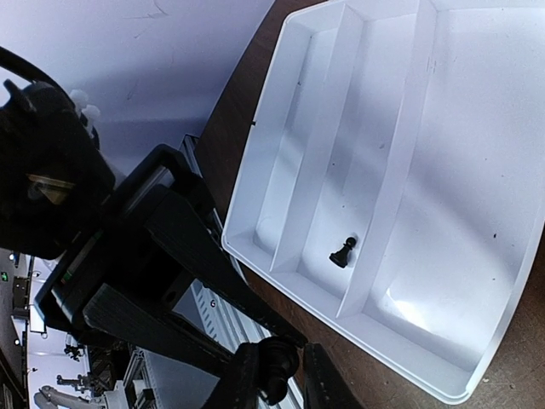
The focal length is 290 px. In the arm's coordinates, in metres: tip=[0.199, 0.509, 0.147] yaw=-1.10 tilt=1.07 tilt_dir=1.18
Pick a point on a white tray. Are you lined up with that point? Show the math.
White tray: at (464, 162)
Where the gripper would land if lowered vertically: (422, 317)
Gap right in the image ≈ 0.047 m
Gap up in the image ≈ 0.096 m
Image right, in the arm's axes = (cos(yaw), sin(yaw)) = (cos(-1.10), sin(-1.10)) = (0.454, -0.891)
Image up, in the arm's axes = (-sin(yaw), cos(yaw)) = (0.891, 0.454)
Move = gap right × image right + gap up × image up = 0.047 × (0.454, -0.891) + 0.096 × (0.891, 0.454) = (0.107, 0.002) m
Target = tip + move = (0.199, 0.509) + (0.107, 0.002) = (0.306, 0.511) m
Length of the move = √(0.107² + 0.002²) = 0.107 m
Lined up (within 0.02 m)? 0.107 ≥ 0.02, so no
